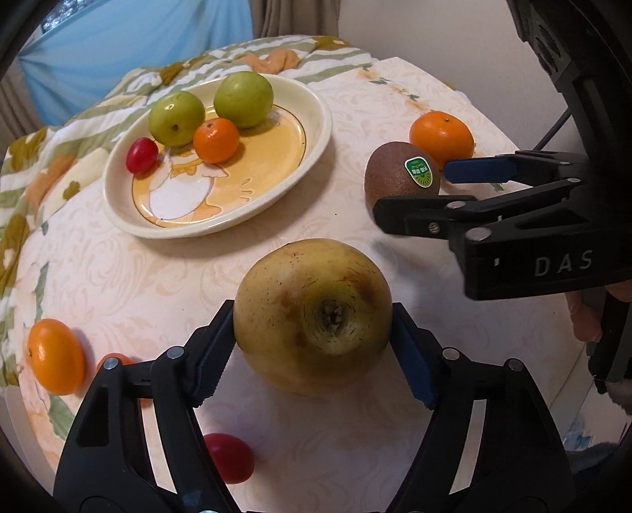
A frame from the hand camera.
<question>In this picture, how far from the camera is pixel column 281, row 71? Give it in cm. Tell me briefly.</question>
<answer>The camera is separated from pixel column 281, row 71 by 65.0 cm.</answer>
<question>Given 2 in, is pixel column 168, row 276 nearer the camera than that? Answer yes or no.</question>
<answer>No.</answer>
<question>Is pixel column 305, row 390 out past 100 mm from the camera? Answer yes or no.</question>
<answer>No.</answer>
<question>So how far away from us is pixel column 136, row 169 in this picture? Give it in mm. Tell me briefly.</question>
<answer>The range from the camera to pixel column 136, row 169 is 163 mm.</answer>
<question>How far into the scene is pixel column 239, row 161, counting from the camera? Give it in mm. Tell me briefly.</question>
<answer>Looking through the camera, pixel column 239, row 161 is about 182 mm away.</answer>
